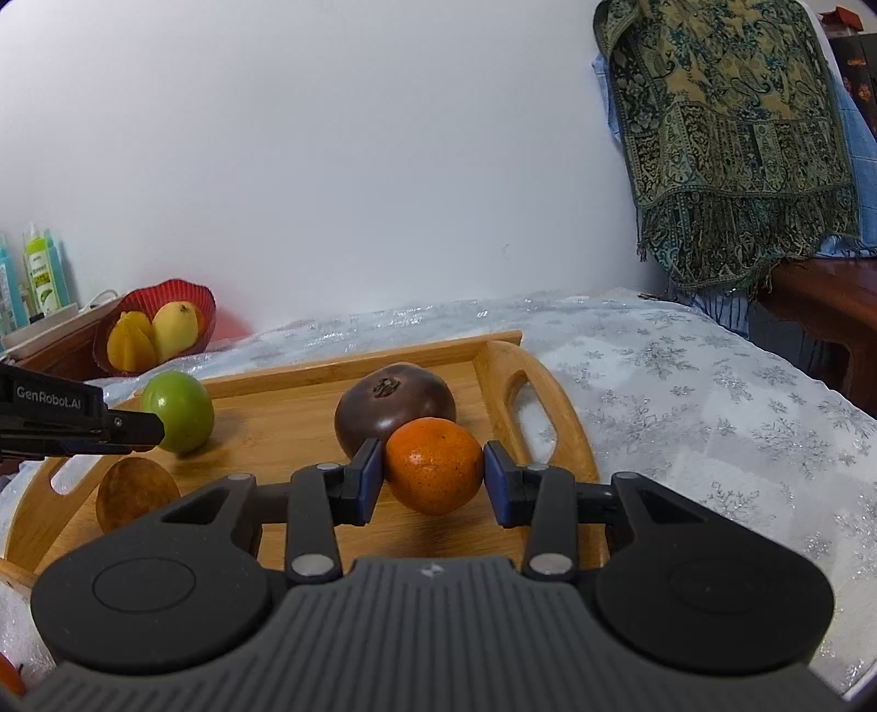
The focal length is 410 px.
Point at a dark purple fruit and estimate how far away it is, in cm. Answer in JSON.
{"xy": [395, 408], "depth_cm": 20.0}
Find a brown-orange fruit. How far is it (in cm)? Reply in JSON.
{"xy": [137, 493], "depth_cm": 15.1}
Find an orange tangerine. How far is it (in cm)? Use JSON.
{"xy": [433, 472], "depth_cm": 12.3}
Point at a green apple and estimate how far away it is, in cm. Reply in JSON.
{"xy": [178, 411], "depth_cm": 23.7}
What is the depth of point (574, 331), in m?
0.402
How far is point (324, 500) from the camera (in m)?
0.080
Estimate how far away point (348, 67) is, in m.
0.532
